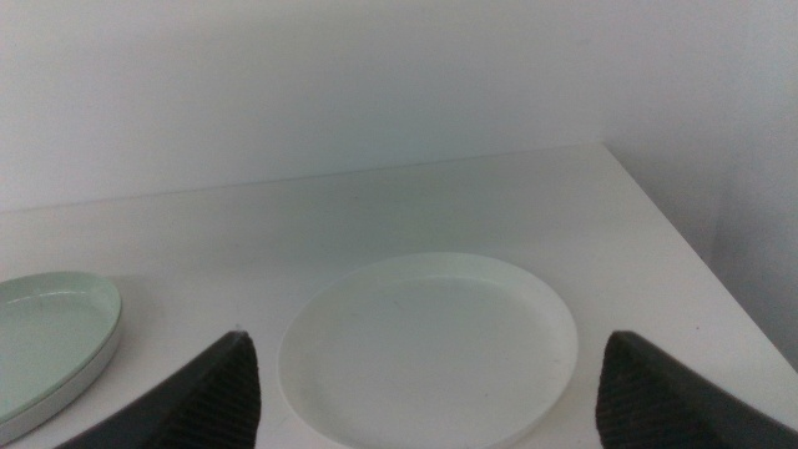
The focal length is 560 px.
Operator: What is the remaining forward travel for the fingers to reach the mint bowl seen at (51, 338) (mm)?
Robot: Looks like 270 mm.
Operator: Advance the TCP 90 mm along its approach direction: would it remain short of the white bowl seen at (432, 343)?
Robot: Yes.
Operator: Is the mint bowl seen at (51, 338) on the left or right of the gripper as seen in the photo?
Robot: Confirmed: left.
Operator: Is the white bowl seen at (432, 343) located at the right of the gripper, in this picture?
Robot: Yes.
